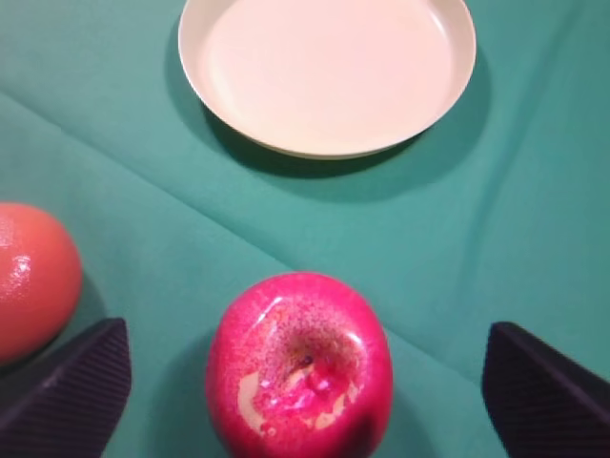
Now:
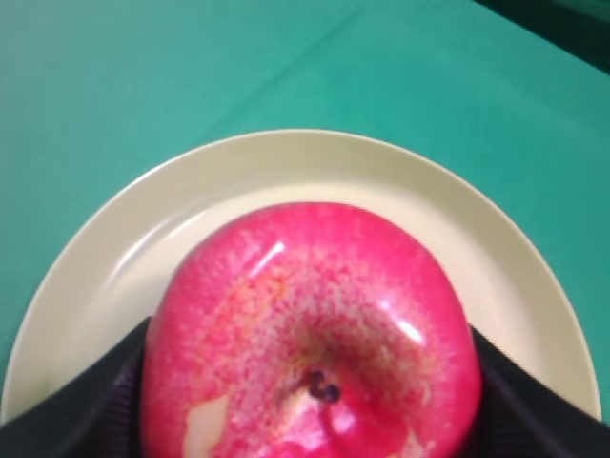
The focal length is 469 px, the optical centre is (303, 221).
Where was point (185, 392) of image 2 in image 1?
moved
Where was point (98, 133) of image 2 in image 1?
out of view
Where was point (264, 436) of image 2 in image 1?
moved
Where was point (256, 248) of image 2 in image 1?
moved
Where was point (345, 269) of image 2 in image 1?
moved
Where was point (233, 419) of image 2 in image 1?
moved
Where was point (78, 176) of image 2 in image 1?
out of view
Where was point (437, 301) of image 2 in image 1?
moved
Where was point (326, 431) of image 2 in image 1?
moved
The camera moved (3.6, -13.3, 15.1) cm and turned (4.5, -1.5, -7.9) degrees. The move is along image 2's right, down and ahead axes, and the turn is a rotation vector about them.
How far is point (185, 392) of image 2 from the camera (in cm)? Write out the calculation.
In image 1: it moved, so can't triangulate
Depth by eye ≈ 7.9 cm
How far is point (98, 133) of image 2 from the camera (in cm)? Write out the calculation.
In image 1: out of view, so can't triangulate
Depth by eye ≈ 21.7 cm
